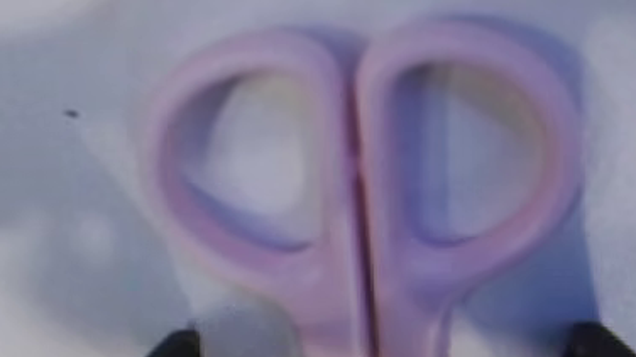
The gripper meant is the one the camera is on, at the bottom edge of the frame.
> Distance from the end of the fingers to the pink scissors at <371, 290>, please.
Estimated at 1.4 cm.
